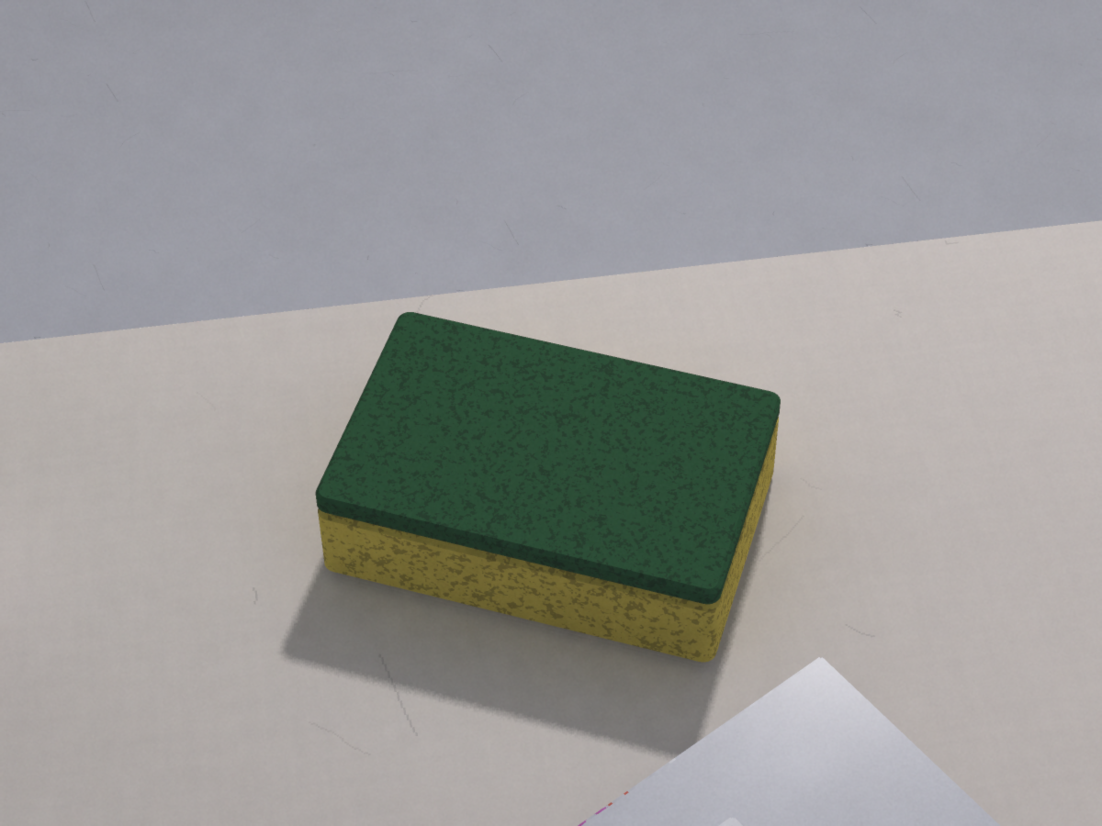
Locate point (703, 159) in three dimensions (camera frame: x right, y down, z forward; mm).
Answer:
(109, -181, 1692)

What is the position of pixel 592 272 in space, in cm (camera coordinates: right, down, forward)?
(2.8, -9.6, 162.0)

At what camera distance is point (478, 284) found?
5.290ft

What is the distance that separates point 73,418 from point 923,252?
24.8 cm

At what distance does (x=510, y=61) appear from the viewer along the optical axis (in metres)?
1.762

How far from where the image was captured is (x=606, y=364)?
622 millimetres

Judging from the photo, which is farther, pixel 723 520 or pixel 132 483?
pixel 132 483

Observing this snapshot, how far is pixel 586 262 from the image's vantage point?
1.625 m

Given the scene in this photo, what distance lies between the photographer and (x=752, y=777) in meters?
0.563

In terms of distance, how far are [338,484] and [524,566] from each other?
0.052m

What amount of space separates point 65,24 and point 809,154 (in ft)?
1.870

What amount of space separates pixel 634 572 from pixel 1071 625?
11.7cm

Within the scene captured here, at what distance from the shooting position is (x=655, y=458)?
0.601m

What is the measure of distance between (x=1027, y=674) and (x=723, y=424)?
3.88 inches

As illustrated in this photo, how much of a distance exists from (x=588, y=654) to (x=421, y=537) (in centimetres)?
5.2

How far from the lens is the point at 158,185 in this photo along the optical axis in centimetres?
167.8

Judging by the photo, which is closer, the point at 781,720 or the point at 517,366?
the point at 781,720

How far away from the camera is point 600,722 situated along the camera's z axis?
587 mm

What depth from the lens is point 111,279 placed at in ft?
5.309

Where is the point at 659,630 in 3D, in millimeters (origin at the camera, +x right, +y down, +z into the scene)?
(27, 54, 591)
